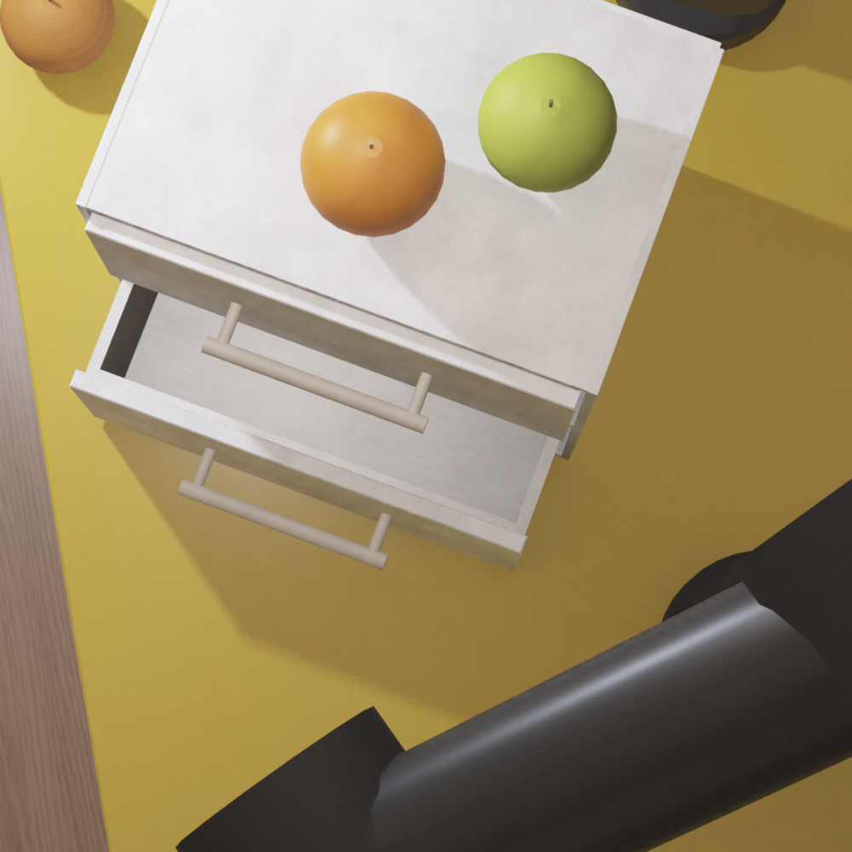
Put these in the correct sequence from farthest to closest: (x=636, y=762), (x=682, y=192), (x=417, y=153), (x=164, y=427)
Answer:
(x=682, y=192) > (x=164, y=427) > (x=417, y=153) > (x=636, y=762)

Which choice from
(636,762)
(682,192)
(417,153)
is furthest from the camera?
(682,192)

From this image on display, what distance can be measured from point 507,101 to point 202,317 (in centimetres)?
40.4

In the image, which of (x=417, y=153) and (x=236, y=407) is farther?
(x=236, y=407)

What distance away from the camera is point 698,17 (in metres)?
1.798

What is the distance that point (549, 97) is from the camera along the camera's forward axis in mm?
1453

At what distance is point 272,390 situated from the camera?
178.5 cm

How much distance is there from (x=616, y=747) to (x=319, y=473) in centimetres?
61.9

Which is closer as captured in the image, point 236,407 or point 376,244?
point 376,244

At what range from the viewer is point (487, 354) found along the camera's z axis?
1.507m

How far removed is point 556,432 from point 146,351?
332 millimetres

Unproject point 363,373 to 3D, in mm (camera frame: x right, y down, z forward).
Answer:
(-43, -36, 1787)

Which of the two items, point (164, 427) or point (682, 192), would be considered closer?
point (164, 427)

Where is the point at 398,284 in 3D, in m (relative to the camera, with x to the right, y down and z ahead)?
(-0.016, -0.083, 1.513)

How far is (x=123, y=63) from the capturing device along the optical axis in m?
1.828

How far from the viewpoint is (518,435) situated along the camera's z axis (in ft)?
5.844

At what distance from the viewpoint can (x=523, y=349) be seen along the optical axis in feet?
4.947

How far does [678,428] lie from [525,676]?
20.2 cm

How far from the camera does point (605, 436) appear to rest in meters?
1.790

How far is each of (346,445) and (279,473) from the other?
0.092 m

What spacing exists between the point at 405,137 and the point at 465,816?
0.493 m

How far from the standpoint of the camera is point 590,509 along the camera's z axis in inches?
70.20

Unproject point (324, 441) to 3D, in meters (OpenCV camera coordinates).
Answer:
(-0.070, 0.011, 1.780)
